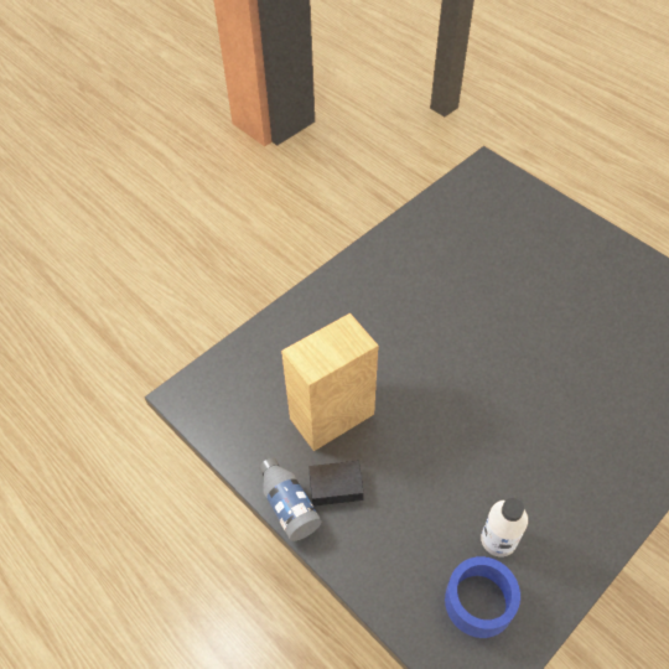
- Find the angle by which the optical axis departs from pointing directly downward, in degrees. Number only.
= 36
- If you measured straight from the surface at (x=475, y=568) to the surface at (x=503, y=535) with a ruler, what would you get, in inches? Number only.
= 2.6
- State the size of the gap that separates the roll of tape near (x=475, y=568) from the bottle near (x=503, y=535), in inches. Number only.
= 1.0
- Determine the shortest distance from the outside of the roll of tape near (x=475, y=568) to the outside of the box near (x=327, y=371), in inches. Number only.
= 11.3
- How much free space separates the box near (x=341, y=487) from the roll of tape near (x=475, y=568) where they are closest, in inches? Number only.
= 7.0
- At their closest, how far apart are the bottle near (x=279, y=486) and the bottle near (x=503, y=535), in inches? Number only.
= 9.5
